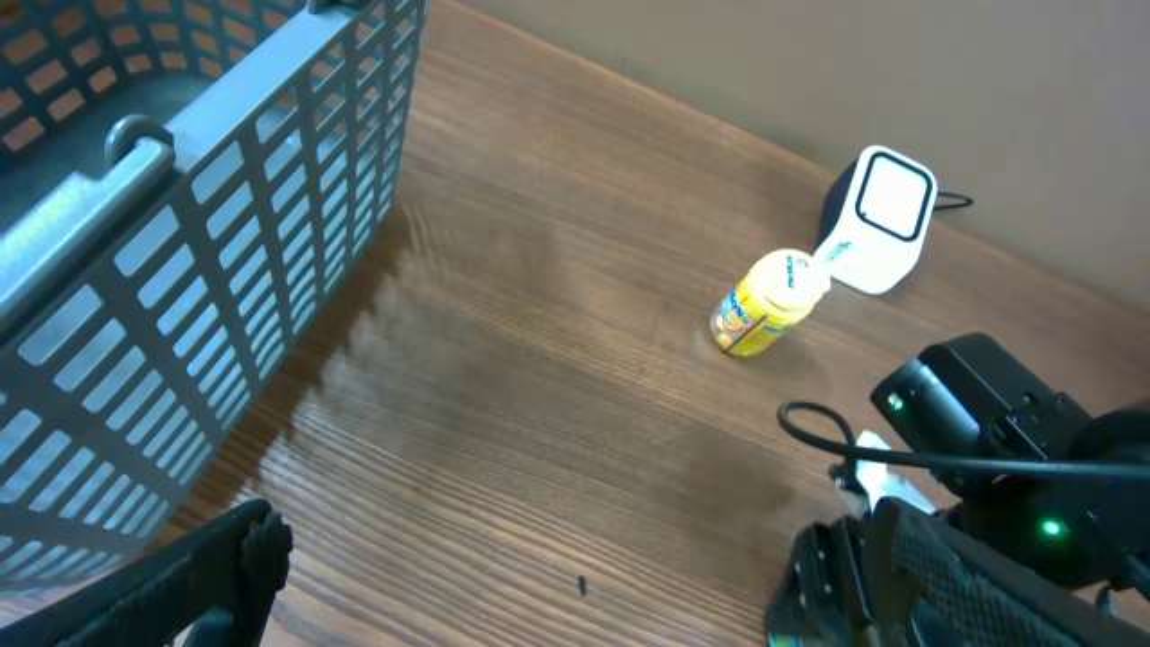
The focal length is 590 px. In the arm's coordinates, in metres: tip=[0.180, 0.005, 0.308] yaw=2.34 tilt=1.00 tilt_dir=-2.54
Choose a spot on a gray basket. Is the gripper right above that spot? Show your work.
Gray basket: pixel (193, 232)
Spot straight below the gripper: (441, 624)
Offset right in the image ≈ -0.122 m
Offset up in the image ≈ 0.120 m
Image right, in the arm's axes = (cos(yaw), sin(yaw)) = (cos(2.34), sin(2.34)) = (-0.696, 0.718)
Image up, in the arm's axes = (-sin(yaw), cos(yaw)) = (-0.718, -0.696)
Move = offset right × image right + offset up × image up = -0.122 × (-0.696, 0.718) + 0.120 × (-0.718, -0.696) = (-0.001, -0.171) m
New position = tip + move = (0.180, 0.005) + (-0.001, -0.171) = (0.179, -0.166) m
Distance to move = √((-0.001)² + (-0.171)²) = 0.171 m
Lined up (within 0.02 m)? 0.171 ≥ 0.02, so no
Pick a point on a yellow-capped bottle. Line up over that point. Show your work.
Yellow-capped bottle: pixel (777, 295)
Spot straight below the gripper: (441, 624)
Offset right in the image ≈ 0.219 m
Offset up in the image ≈ 0.226 m
Image right, in the arm's axes = (cos(yaw), sin(yaw)) = (cos(2.34), sin(2.34)) = (-0.696, 0.718)
Image up, in the arm's axes = (-sin(yaw), cos(yaw)) = (-0.718, -0.696)
Move = offset right × image right + offset up × image up = 0.219 × (-0.696, 0.718) + 0.226 × (-0.718, -0.696) = (-0.315, 0.000) m
New position = tip + move = (0.180, 0.005) + (-0.315, 0.000) = (-0.135, 0.005) m
Distance to move = √((-0.315)² + 0.000²) = 0.315 m
Lined up before moving (within 0.02 m)? 0.315 ≥ 0.02, so no
